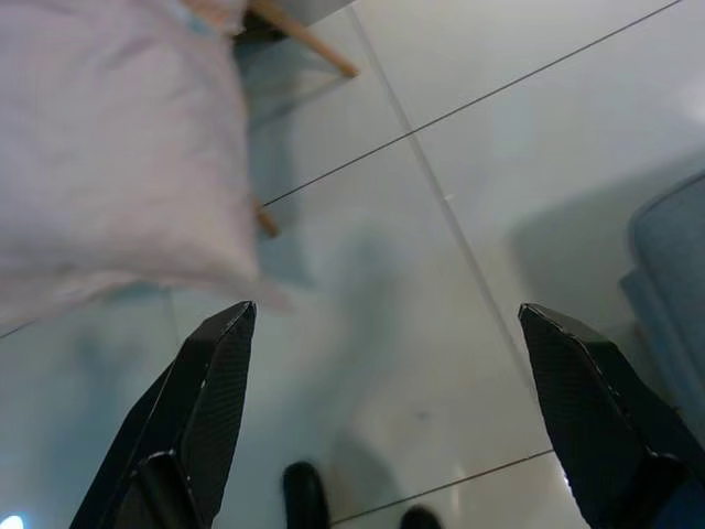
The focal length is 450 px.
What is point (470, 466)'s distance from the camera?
0.685 meters

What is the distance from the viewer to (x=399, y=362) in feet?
2.534

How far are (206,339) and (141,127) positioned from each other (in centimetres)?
32.9

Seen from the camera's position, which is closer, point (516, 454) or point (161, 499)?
point (161, 499)

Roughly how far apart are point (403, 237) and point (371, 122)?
0.821 feet

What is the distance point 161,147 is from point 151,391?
0.336 metres

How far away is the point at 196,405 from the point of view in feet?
0.241

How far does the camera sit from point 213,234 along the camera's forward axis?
0.388 m

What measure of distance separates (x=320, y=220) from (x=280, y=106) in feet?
0.989

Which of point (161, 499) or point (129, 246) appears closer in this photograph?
point (161, 499)

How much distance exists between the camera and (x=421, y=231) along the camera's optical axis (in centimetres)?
79.9

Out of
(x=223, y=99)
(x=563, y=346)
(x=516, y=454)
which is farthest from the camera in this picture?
(x=516, y=454)

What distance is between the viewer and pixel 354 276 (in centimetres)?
82.3

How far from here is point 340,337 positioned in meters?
0.813

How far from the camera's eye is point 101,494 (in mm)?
63

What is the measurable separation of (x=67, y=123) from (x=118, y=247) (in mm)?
101

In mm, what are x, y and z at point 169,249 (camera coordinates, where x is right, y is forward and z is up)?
(-154, 371, 10)

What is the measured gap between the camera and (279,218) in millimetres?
900

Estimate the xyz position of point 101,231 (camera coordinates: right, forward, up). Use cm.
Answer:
(-20.4, 35.8, 2.4)

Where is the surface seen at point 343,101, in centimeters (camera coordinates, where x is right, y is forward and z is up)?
(-2.1, 92.8, 33.5)

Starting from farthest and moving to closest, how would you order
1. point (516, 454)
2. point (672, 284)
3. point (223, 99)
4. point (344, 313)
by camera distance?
point (344, 313)
point (516, 454)
point (223, 99)
point (672, 284)

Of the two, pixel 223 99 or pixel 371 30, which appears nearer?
pixel 223 99

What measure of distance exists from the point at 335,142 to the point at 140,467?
34.95 inches
